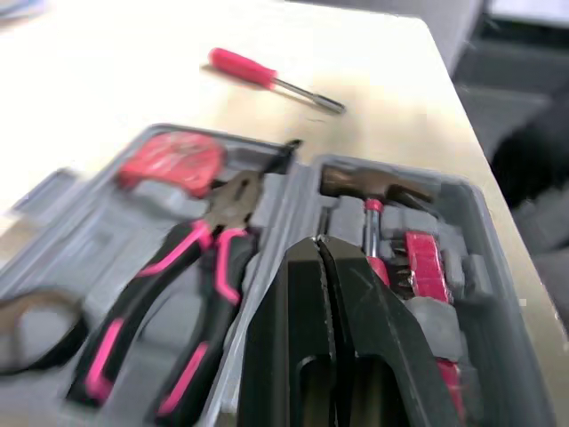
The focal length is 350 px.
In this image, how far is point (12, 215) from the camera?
0.222 meters

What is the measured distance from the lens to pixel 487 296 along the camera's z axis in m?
0.175

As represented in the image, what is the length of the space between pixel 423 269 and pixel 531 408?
2.80 inches

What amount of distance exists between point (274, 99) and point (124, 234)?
0.736 feet

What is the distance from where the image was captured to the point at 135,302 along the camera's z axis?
0.155 meters

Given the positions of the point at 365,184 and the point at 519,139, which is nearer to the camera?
the point at 365,184

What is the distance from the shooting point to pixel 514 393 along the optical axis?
0.140m

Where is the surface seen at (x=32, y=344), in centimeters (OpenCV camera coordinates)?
(-10.6, 5.5, 14.4)

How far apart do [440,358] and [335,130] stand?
0.228 meters

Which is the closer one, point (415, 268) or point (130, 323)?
point (130, 323)

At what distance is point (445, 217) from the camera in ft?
0.754

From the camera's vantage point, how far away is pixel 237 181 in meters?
0.223

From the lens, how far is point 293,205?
212mm

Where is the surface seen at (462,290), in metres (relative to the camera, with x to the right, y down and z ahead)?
(0.092, 0.039, 0.179)

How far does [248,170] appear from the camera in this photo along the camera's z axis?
231 millimetres

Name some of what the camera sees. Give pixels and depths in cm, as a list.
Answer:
- pliers (228, 274): 16.8 cm

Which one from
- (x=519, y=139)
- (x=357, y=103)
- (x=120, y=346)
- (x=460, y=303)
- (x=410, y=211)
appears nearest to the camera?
(x=120, y=346)

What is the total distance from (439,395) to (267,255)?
0.432ft
